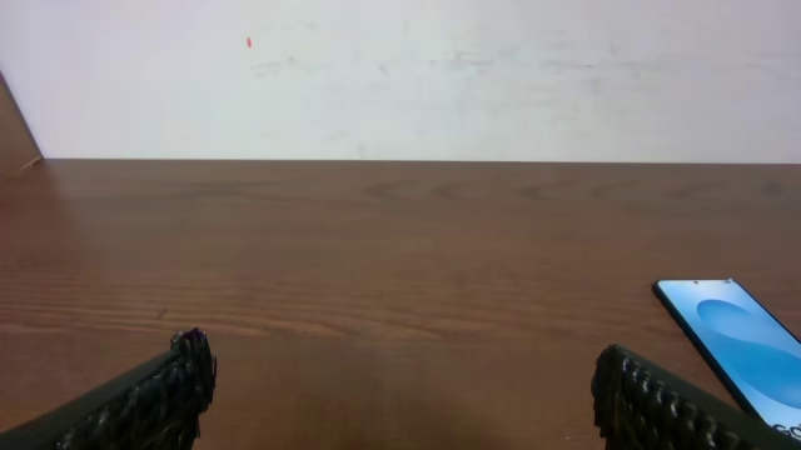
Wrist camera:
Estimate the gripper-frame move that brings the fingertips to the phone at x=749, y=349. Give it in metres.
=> right: 0.256 metres, then down: 0.141 metres, then forward: 0.157 metres
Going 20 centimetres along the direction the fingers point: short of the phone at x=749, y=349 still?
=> no
